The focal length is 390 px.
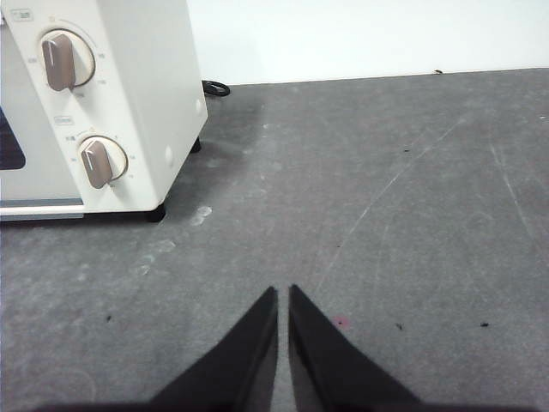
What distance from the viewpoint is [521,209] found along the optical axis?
0.338 meters

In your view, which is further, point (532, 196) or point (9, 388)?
point (532, 196)

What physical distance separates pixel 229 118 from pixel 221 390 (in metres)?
0.520

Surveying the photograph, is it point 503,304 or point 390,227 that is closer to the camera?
point 503,304

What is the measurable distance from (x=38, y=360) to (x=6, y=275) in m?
0.103

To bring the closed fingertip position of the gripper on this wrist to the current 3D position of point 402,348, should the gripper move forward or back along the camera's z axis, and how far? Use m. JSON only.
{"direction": "forward", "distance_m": 0.110}

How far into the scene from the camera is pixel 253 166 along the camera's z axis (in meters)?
0.437

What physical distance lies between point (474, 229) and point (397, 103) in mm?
303

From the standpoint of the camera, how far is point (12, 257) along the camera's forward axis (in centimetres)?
32.8

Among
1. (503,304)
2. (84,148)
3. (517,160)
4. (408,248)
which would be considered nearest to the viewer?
(503,304)

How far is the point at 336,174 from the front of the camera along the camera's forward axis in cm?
41.0

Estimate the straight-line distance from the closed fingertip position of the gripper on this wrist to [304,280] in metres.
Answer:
0.164

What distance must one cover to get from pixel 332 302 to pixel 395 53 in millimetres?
525

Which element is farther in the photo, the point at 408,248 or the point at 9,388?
the point at 408,248

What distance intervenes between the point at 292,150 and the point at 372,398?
0.410 meters

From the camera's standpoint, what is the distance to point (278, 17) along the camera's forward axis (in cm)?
62.1

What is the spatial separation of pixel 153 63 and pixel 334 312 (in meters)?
0.240

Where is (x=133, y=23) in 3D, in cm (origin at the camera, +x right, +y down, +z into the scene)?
(-10.8, -13.2, 28.3)

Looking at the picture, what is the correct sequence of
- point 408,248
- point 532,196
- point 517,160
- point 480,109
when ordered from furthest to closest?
point 480,109 > point 517,160 > point 532,196 > point 408,248

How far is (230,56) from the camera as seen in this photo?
657mm

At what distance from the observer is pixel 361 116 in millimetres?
538

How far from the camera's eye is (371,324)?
24.8 cm

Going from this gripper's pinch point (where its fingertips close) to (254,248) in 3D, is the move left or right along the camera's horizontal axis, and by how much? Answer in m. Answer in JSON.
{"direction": "left", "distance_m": 0.023}

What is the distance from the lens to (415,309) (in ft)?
0.839

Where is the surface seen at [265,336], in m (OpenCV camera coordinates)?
(-0.004, 0.030, 0.089)

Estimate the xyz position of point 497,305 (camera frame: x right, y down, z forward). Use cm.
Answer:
(14.1, 6.6, 25.4)

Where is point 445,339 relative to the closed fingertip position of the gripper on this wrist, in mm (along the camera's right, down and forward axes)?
(98, 52, 112)
